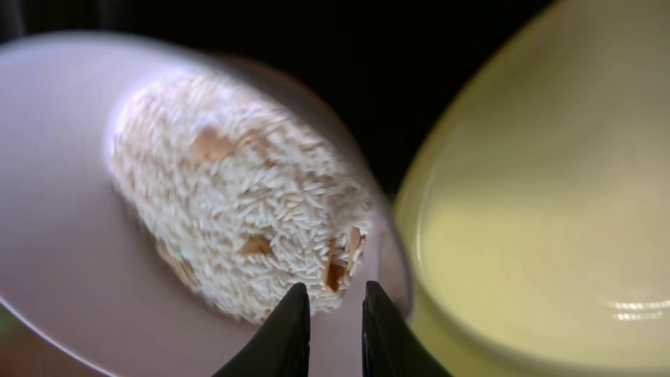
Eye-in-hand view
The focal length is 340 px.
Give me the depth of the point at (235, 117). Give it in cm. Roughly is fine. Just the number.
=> 12
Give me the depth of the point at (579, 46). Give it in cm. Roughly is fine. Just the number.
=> 9
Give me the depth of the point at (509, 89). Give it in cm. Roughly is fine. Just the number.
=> 10
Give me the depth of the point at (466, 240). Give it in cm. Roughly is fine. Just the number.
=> 13
